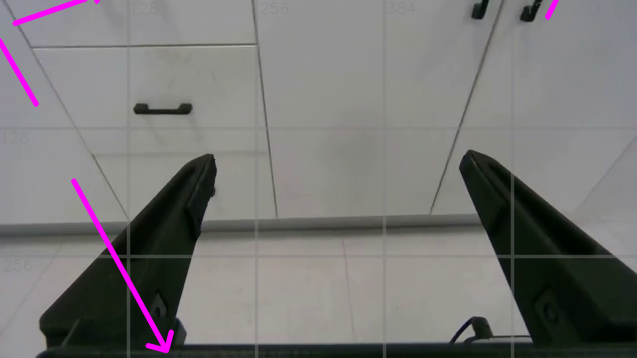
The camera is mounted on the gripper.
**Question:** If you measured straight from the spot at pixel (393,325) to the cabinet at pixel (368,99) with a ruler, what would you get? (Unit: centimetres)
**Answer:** 48.6 centimeters or so.

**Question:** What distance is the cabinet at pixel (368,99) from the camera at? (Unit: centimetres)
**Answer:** The cabinet at pixel (368,99) sits about 60.7 centimeters away.

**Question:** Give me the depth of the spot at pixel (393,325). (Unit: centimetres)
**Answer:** About 71.8 centimeters.

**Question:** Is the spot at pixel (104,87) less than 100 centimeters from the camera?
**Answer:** yes

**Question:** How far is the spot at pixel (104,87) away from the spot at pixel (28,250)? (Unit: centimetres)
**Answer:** About 59.7 centimeters.

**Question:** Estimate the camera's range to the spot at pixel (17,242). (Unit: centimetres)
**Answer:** Roughly 88.7 centimeters from the viewpoint.

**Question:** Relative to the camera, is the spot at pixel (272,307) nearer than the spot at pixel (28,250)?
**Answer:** yes

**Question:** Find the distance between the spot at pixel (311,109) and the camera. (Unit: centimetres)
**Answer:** Close to 61.8 centimeters.

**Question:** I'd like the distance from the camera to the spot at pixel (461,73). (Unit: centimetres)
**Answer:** About 58.0 centimeters.

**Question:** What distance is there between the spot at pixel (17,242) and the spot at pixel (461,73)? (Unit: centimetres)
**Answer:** Estimated: 117.0 centimeters.

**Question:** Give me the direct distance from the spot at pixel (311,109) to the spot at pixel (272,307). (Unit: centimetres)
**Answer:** About 45.2 centimeters apart.

